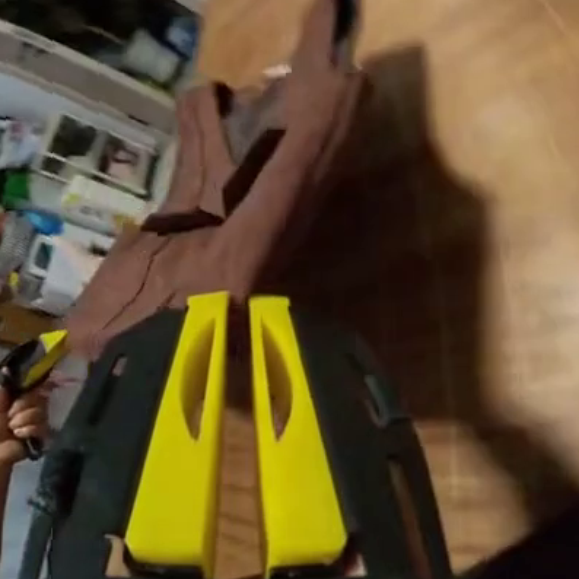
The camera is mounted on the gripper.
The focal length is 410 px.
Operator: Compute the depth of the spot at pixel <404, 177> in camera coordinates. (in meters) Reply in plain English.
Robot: The spot at pixel <404, 177> appears at a camera distance of 0.461 meters.
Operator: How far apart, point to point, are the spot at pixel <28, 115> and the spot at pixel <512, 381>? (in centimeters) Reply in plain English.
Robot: The spot at pixel <28, 115> and the spot at pixel <512, 381> sit about 351.2 centimeters from each other.
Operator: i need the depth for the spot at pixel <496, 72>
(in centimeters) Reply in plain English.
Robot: From the viewpoint of this photo, the spot at pixel <496, 72> is 39.7 centimeters away.
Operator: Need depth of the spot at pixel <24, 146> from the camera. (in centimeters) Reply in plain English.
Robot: The spot at pixel <24, 146> is at a depth of 252.6 centimeters.
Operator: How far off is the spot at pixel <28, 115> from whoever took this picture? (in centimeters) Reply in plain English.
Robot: In this image, the depth of the spot at pixel <28, 115> is roughly 262.6 centimeters.
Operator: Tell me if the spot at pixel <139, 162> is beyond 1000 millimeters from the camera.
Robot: Yes.
